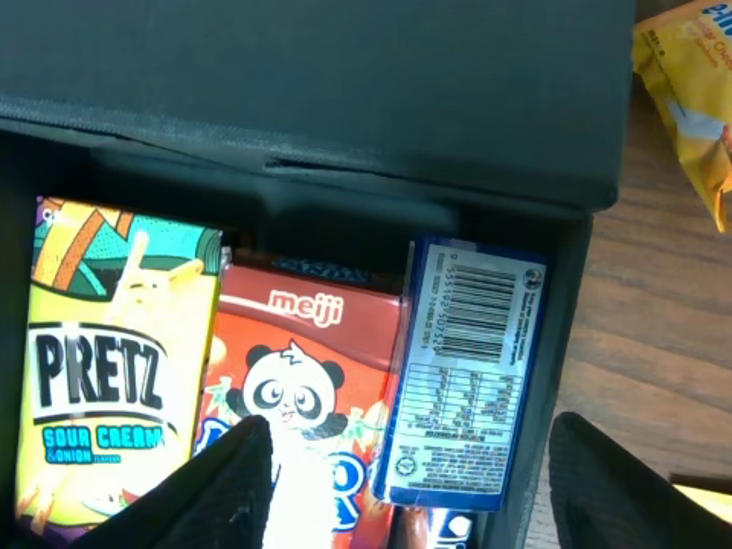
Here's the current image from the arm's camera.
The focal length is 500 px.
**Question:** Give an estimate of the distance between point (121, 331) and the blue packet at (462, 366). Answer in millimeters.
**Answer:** 129

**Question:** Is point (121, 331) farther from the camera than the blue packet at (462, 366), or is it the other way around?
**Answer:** point (121, 331)

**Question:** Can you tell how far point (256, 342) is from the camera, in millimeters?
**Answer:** 159

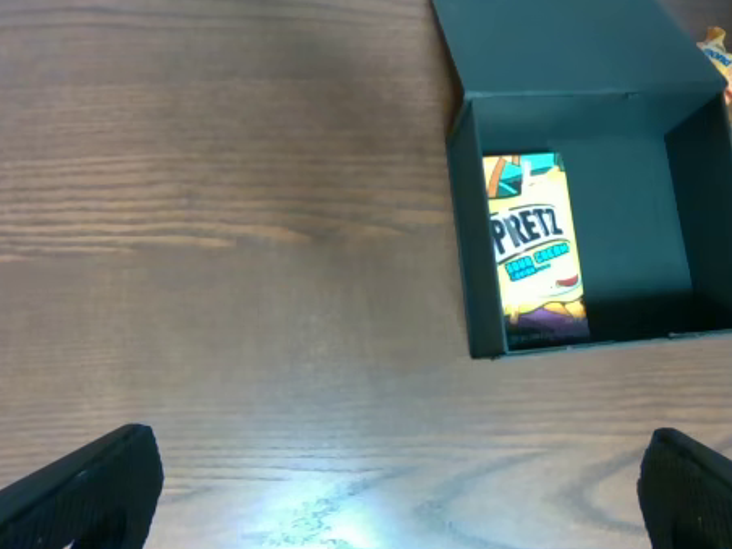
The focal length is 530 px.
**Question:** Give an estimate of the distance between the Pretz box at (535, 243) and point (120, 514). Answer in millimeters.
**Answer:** 357

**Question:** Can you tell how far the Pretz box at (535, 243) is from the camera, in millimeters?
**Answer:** 395

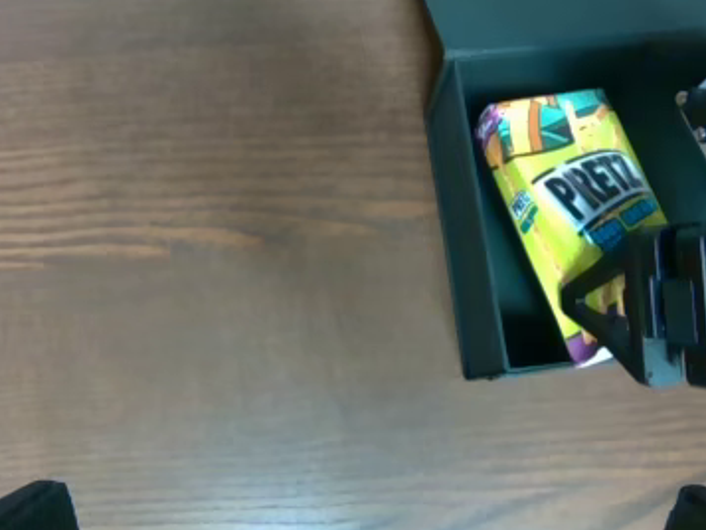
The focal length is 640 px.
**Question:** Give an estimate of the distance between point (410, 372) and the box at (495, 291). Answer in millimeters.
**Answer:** 94

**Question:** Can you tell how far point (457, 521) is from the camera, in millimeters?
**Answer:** 392

